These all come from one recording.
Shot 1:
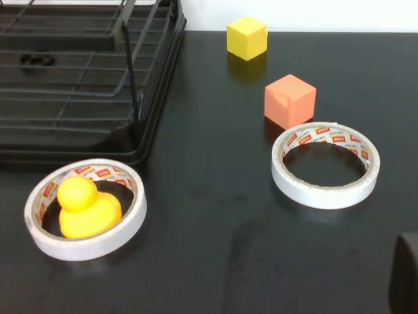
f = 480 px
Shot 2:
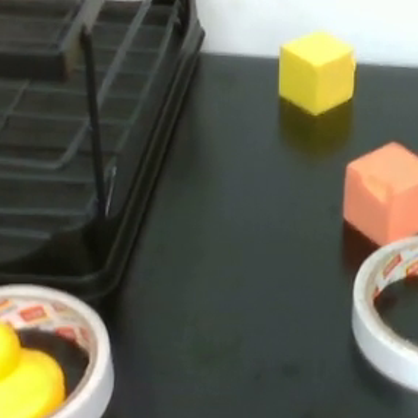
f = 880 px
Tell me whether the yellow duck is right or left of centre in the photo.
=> Left.
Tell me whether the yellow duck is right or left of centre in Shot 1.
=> Left.
